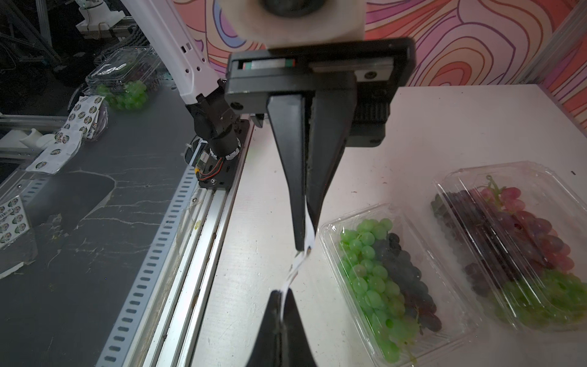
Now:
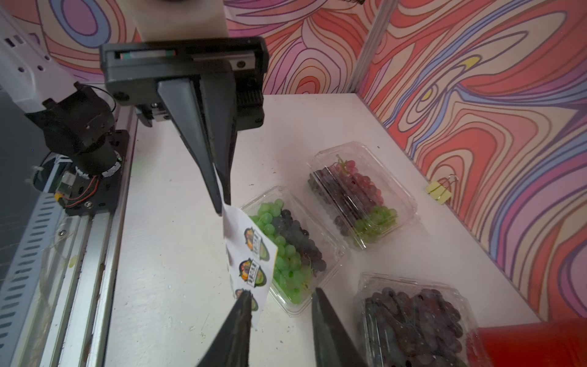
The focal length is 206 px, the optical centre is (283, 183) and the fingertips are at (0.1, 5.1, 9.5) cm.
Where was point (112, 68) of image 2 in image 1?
[233, 79]
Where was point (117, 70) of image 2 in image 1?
[237, 82]
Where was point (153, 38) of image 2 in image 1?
[277, 45]
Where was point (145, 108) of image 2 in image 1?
[258, 114]
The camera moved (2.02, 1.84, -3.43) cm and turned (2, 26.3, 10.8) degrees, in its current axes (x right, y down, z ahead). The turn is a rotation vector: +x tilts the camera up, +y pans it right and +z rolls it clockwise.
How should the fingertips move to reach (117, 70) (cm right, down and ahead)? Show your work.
Same point in image 1: (237, 82)
Lens distortion: small, but non-square pixels can throw off triangulation
Estimated depth ≈ 12.1 cm
Right of the camera ≈ -9.8 cm
Down from the camera ≈ -6.2 cm
From the fingertips = (right, down, depth) − fingertips = (-9.8, -6.2, 12.1) − (0.1, 5.1, 9.5) = (-9.9, -11.3, 2.6) cm
Would the fingertips close on that exact spot? no
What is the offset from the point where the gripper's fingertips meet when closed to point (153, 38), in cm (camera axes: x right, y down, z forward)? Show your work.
Same point in image 1: (277, 45)
Lens distortion: small, but non-square pixels can throw off triangulation
Estimated depth ≈ 13.0 cm
Right of the camera ≈ -8.2 cm
Down from the camera ≈ -8.5 cm
From the fingertips = (right, down, depth) − fingertips = (-8.2, -8.5, 13.0) − (0.1, 5.1, 9.5) = (-8.3, -13.6, 3.5) cm
Would the fingertips close on that exact spot? no
